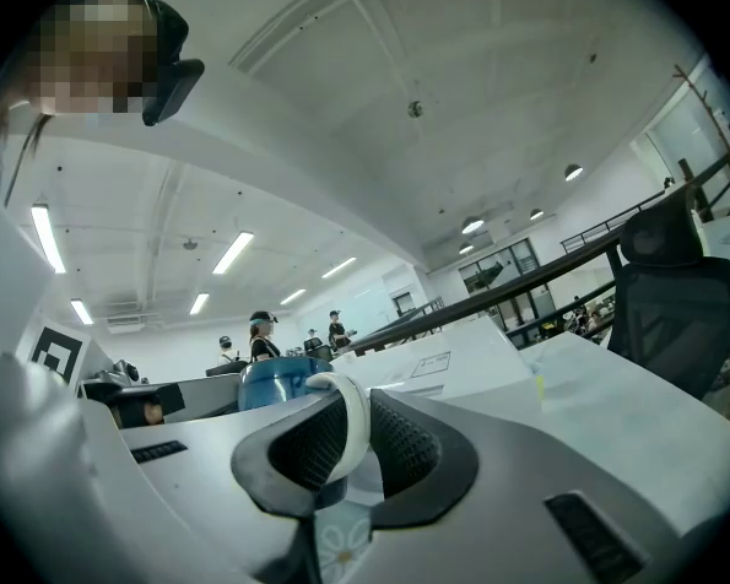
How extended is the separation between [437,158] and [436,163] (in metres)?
0.106

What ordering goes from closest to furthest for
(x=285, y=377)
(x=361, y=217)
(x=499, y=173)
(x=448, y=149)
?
(x=285, y=377) < (x=361, y=217) < (x=448, y=149) < (x=499, y=173)

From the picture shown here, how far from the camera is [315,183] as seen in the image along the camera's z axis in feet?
4.325

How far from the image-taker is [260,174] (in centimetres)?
97.7

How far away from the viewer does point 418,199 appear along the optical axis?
3698 mm

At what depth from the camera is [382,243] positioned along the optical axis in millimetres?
2742

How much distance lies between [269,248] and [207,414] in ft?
14.623

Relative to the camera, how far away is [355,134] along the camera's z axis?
2094 mm

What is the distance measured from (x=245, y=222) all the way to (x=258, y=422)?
148.42 inches

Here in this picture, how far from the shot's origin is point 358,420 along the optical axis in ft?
0.304

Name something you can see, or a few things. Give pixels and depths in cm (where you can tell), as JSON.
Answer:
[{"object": "office chair", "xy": [672, 290]}, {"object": "handle", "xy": [358, 427], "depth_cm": 9.1}]

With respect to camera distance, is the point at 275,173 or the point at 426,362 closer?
the point at 426,362

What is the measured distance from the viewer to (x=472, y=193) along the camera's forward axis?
3.862 meters

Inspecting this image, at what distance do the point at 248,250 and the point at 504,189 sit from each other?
647.8 centimetres

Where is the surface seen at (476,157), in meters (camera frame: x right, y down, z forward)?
(2.170, -2.635, 2.876)

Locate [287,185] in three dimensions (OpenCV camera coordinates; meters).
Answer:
(-0.540, -0.749, 1.157)

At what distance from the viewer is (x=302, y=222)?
3606 mm
